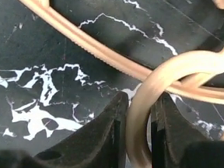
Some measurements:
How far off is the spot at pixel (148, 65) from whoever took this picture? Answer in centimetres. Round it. 18 centimetres
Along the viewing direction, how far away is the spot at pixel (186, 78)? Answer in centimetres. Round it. 18 centimetres
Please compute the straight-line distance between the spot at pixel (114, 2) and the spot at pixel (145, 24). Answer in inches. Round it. 1 inch
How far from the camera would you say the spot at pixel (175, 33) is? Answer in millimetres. 180 millimetres
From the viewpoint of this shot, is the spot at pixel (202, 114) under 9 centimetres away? no
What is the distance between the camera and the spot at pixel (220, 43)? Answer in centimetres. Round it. 19 centimetres
